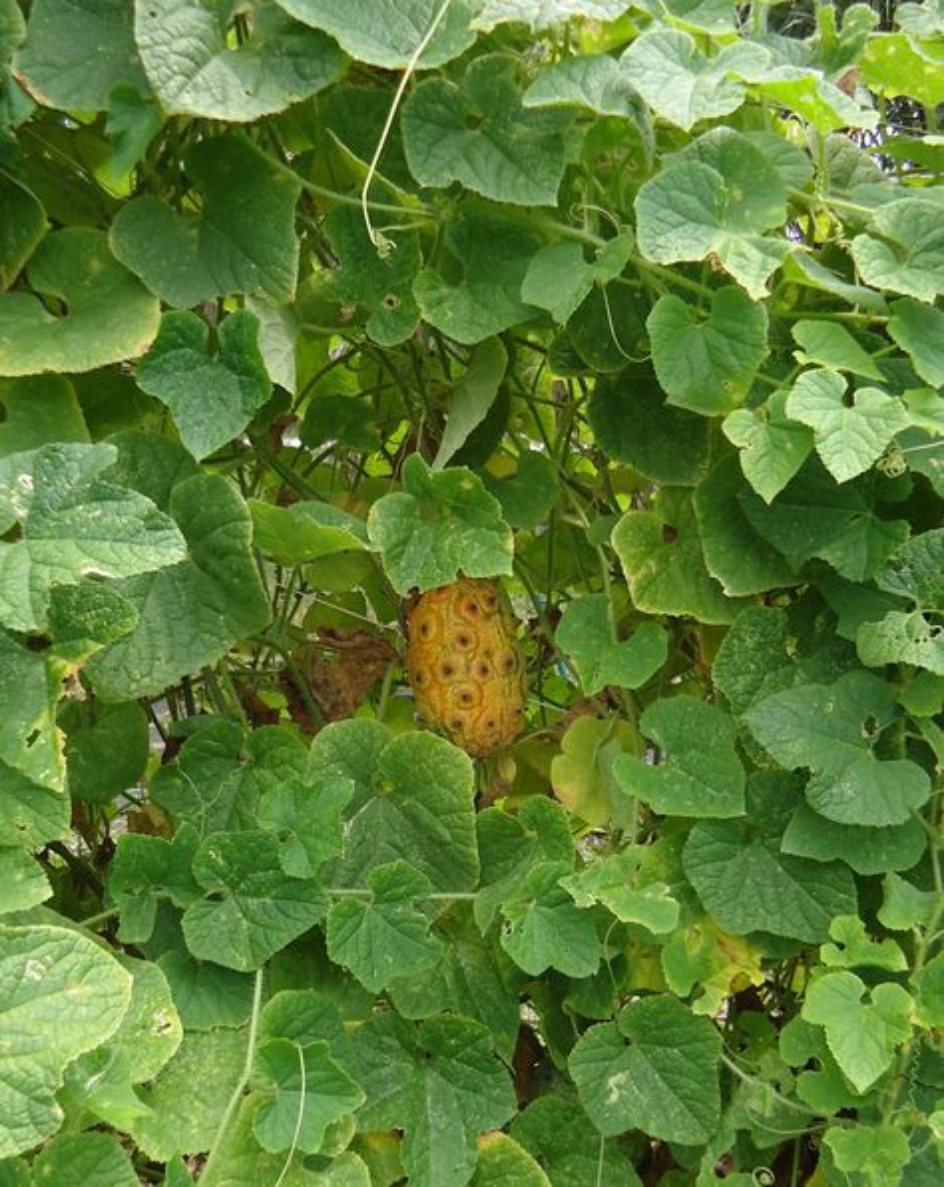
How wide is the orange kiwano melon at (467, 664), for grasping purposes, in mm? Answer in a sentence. The width across the orange kiwano melon at (467, 664) works out to 75 mm.
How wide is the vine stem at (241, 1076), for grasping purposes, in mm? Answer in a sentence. The width across the vine stem at (241, 1076) works out to 5 mm.
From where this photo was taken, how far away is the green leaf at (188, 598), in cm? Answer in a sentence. In this image, the depth of the green leaf at (188, 598) is roughly 115.5 cm.
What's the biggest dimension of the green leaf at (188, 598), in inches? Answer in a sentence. Measured end to end, the green leaf at (188, 598) is approximately 5.5 in.
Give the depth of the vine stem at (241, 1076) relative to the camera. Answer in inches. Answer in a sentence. Along the camera's viewing axis, the vine stem at (241, 1076) is 43.2 in out.
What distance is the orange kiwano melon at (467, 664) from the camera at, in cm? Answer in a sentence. The camera sees the orange kiwano melon at (467, 664) at a depth of 124.5 cm.
